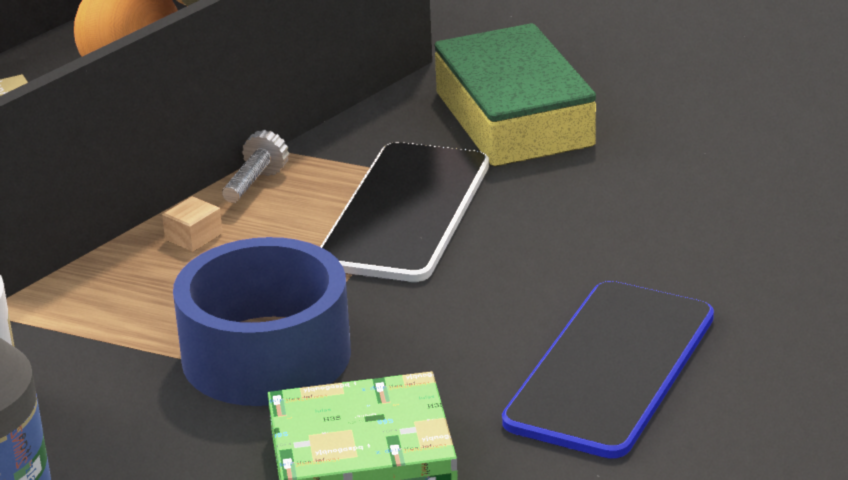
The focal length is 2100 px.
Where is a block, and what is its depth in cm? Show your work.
Position in the image: (192, 223)
Endpoints: (166, 239), (218, 207)
Span in pixels = sqrt((218 - 166)^2 + (239 - 207)^2) = 61 px
True span: about 3.7 cm
Distance from the camera = focal length * true span / span in pixels = 2100 * 3.7 / 61 = 127.4 cm
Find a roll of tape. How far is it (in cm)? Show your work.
Position in the image: (259, 293)
Endpoints: (177, 328), (347, 314)
Span in pixels = sqrt((347 - 177)^2 + (328 - 314)^2) = 171 px
True span: about 9.2 cm
Distance from the camera = focal length * true span / span in pixels = 2100 * 9.2 / 171 = 113.0 cm
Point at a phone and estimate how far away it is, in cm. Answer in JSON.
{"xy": [608, 369], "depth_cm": 112.9}
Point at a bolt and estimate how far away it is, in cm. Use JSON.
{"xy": [259, 161], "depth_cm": 131.4}
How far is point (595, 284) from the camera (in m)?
1.22
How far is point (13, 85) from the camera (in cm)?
142.1
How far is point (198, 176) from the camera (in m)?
1.32
